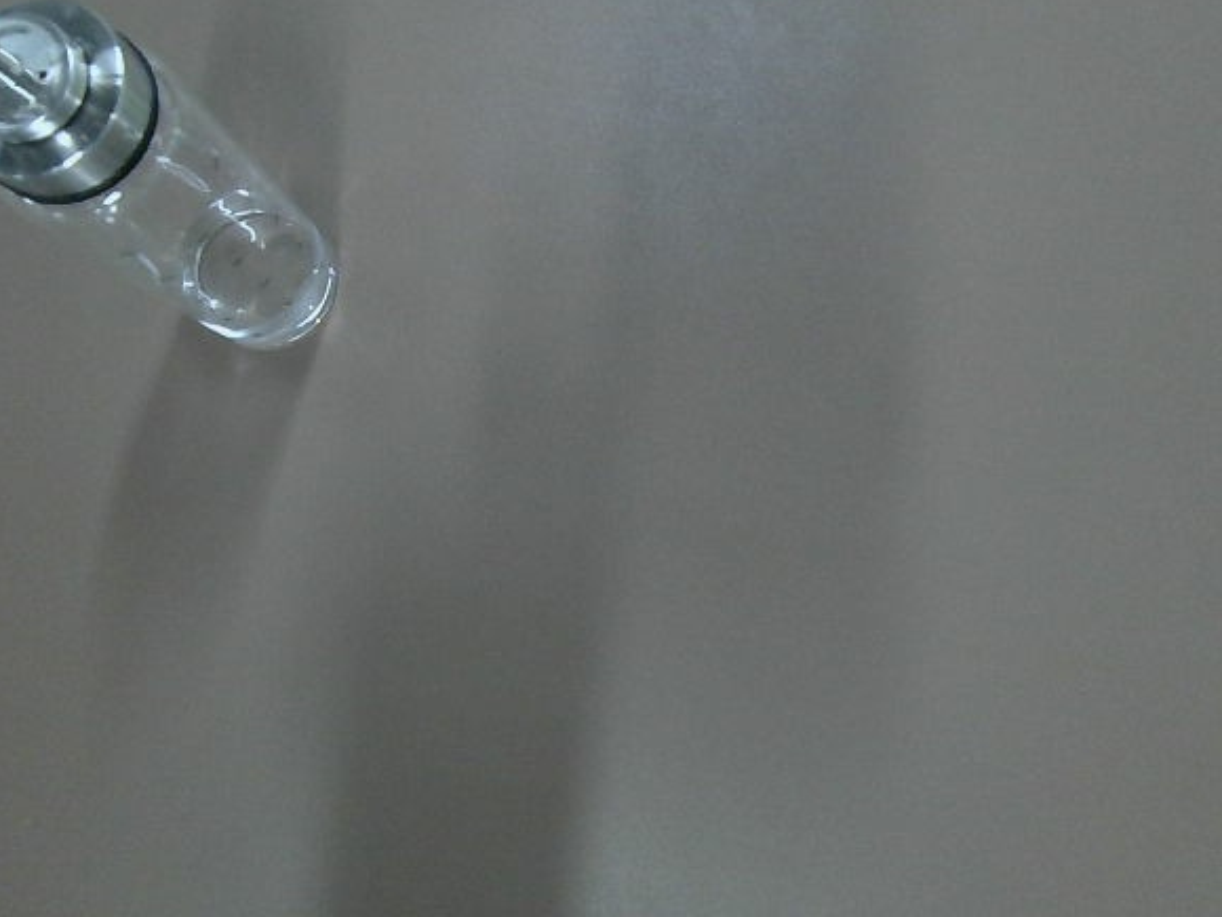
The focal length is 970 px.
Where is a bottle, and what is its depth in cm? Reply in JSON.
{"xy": [72, 116], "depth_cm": 24.9}
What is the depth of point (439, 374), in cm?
40.4
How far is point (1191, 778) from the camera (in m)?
0.37
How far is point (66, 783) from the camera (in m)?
0.38
